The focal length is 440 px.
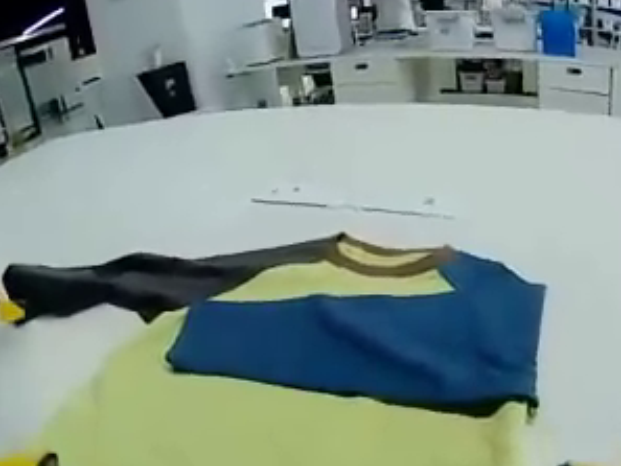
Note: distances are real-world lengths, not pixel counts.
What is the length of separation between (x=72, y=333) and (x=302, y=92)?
9.711ft

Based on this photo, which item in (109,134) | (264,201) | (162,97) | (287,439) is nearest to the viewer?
(287,439)

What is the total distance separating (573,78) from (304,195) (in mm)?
1981

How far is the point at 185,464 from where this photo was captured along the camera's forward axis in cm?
26.0

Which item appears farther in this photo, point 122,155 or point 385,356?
point 122,155

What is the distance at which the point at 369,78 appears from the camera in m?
2.430

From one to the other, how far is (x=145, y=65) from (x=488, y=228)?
313.4 cm

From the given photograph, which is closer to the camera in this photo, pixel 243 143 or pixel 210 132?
pixel 243 143

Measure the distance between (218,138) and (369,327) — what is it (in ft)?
2.617

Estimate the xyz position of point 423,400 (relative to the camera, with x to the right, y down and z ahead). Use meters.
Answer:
(0.078, 0.114, 0.279)

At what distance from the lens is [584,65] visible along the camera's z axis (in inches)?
71.52

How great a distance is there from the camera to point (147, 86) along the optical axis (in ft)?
8.635

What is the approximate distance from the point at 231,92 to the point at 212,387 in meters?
3.085

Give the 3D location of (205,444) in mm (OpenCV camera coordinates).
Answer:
(-72, 147, 274)

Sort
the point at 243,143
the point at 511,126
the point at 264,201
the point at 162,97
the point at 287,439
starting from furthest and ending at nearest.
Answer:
the point at 162,97 → the point at 243,143 → the point at 511,126 → the point at 264,201 → the point at 287,439

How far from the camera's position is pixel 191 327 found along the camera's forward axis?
385 millimetres

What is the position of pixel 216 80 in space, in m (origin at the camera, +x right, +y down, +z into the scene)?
(-0.672, -1.112, 3.000)

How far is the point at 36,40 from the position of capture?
16.048ft

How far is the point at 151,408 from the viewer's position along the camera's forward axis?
12.19 inches

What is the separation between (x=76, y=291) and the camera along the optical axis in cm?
46.6

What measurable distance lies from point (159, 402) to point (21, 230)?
0.648m

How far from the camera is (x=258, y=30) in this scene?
2651 millimetres
